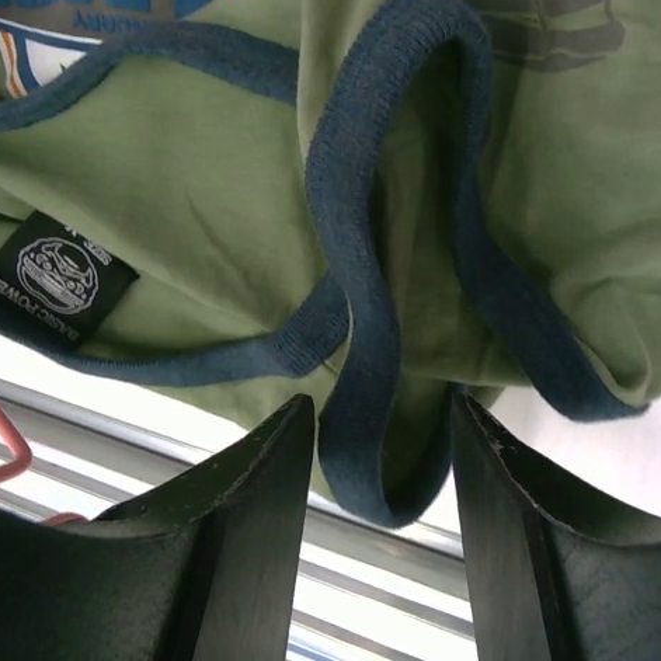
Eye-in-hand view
Estimate the distance from the camera to the navy garment at <421, 18>.
[A] 141 millimetres
[B] 98 millimetres
B

How far must I translate sideways so my jaws align with the navy garment at <421, 18>?
8 millimetres right

